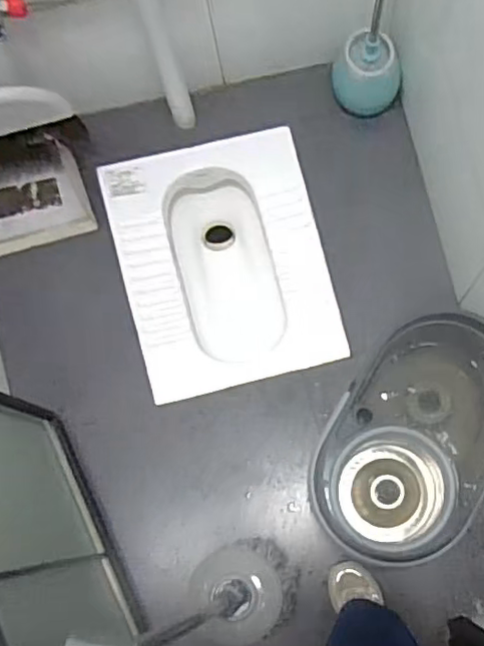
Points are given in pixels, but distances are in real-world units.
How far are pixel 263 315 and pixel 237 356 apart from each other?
11.3 centimetres

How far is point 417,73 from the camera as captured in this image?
1.441 meters

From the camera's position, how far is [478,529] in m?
1.209

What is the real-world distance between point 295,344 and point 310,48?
79.9 centimetres

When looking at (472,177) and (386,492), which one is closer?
(386,492)

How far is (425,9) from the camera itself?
1370mm

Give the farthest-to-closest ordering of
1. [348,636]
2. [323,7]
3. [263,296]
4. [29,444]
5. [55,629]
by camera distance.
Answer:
[323,7] → [263,296] → [29,444] → [55,629] → [348,636]

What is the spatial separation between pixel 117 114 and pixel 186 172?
7.33 inches

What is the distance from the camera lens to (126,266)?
1476mm

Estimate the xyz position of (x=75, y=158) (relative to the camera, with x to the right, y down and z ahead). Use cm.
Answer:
(-32.9, -31.3, 147.1)

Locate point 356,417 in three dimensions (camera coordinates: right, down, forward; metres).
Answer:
(0.196, 0.165, 1.021)

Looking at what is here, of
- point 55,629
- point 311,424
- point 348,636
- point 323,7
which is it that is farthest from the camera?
point 323,7

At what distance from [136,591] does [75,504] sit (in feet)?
0.720

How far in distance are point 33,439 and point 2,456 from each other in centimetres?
7.3

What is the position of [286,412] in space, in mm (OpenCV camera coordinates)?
(97, 199, 1306)

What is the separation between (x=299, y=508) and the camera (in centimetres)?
125.3

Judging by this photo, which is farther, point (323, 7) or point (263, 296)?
point (323, 7)

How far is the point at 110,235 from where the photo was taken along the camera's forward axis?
1498 mm

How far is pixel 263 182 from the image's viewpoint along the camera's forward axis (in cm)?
152.9

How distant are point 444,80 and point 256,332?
662mm

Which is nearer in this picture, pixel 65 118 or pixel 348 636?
pixel 348 636

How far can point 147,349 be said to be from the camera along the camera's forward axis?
141.3 cm

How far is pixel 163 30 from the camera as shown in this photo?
1.349 metres
